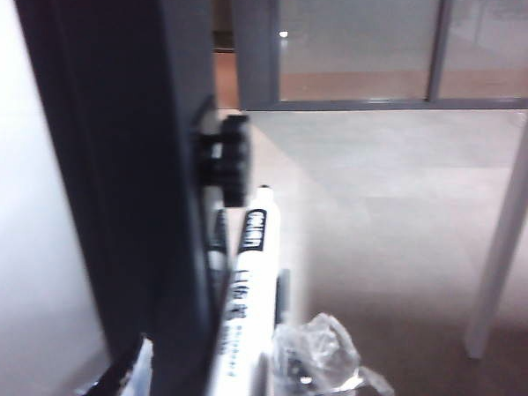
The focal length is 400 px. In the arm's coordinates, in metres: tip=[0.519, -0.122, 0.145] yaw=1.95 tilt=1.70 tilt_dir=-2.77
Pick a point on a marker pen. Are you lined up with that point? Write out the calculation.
Marker pen: at (248, 282)
Where the gripper would land if lowered vertically: (213, 339)
Error right in the image ≈ 0.008 m
Error up in the image ≈ 0.022 m
Image right, in the arm's axes = (cos(yaw), sin(yaw)) = (cos(1.95), sin(1.95)) = (-0.370, 0.929)
Image up, in the arm's axes = (-sin(yaw), cos(yaw)) = (-0.929, -0.370)
Move = error right * image right + error up * image up = 0.008 * (-0.370, 0.929) + 0.022 * (-0.929, -0.370) = (-0.023, -0.001) m
New position = tip + move = (0.519, -0.122) + (-0.023, -0.001) = (0.496, -0.123) m
Length of the move = sqrt((-0.023)^2 + (-0.001)^2) = 0.023 m
Lined up (within 0.02 m)? 0.023 >= 0.02, so no
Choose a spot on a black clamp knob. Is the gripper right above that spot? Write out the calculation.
Black clamp knob: at (223, 159)
Where the gripper would land if lowered vertically: (213, 339)
Error right in the image ≈ 0.005 m
Error up in the image ≈ 0.009 m
Image right, in the arm's axes = (cos(yaw), sin(yaw)) = (cos(1.95), sin(1.95)) = (-0.370, 0.929)
Image up, in the arm's axes = (-sin(yaw), cos(yaw)) = (-0.929, -0.370)
Move = error right * image right + error up * image up = 0.005 * (-0.370, 0.929) + 0.009 * (-0.929, -0.370) = (-0.010, 0.001) m
New position = tip + move = (0.519, -0.122) + (-0.010, 0.001) = (0.509, -0.121) m
Length of the move = sqrt((-0.010)^2 + 0.001^2) = 0.010 m
Lined up (within 0.02 m)? 0.010 < 0.02, so yes
